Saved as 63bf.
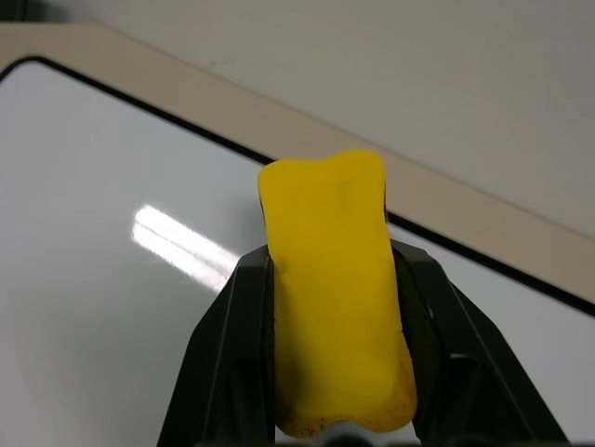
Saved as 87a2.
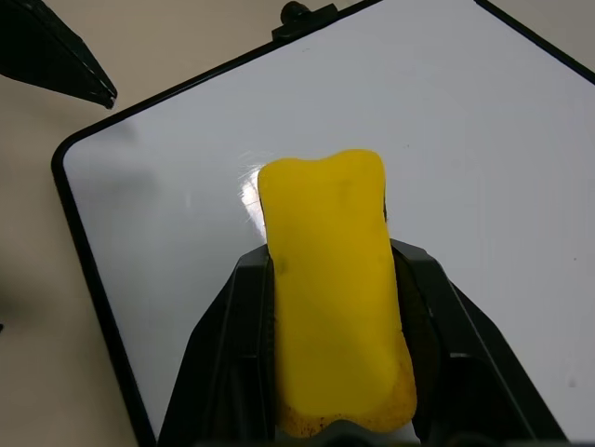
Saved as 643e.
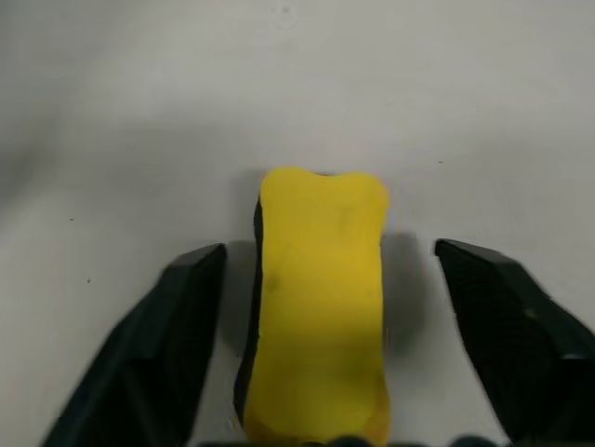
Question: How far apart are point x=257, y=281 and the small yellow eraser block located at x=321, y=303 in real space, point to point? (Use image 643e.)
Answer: approx 2.5 centimeters

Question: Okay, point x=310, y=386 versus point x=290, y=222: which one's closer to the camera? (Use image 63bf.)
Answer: Closer: point x=310, y=386

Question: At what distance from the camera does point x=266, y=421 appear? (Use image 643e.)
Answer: Roughly 7.4 centimeters.

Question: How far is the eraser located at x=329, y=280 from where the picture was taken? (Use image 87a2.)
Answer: It's about 8.0 centimeters away.

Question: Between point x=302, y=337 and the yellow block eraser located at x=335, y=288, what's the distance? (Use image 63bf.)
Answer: The distance is about 1.3 centimeters.

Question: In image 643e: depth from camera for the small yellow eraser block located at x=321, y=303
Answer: Close to 8.4 centimeters.

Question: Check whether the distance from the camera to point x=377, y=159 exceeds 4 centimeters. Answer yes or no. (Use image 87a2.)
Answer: yes

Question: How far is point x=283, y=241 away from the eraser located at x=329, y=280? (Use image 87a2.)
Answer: 1.4 centimeters or so.

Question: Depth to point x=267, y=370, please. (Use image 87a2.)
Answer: Maybe 6.3 centimeters.

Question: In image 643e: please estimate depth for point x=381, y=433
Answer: Somewhere near 7.5 centimeters.

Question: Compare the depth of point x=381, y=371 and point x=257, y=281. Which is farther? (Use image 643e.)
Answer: point x=257, y=281

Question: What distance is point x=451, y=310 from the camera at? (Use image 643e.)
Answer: 10.3 centimeters, roughly.

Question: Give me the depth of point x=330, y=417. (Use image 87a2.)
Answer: 6.9 centimeters, roughly.

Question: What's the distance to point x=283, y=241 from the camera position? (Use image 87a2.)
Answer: 8.6 centimeters or so.

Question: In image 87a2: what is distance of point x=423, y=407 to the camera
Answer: I'd say 6.6 centimeters.

